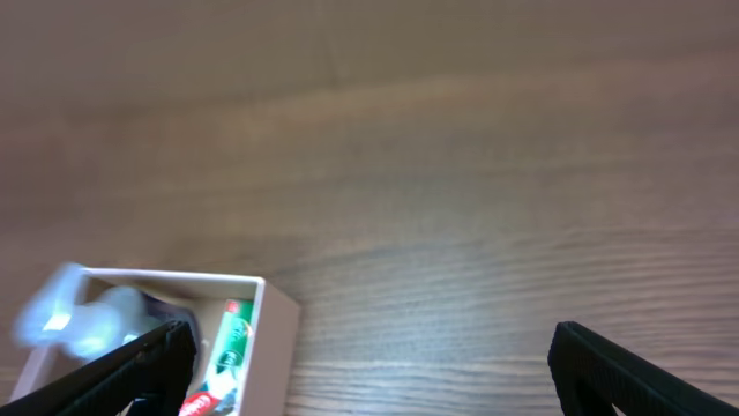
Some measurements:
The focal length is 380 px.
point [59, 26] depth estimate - 443 millimeters
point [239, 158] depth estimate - 505 millimeters
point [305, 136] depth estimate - 505 millimeters
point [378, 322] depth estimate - 380 millimeters
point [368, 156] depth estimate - 475 millimeters
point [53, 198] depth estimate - 522 millimeters
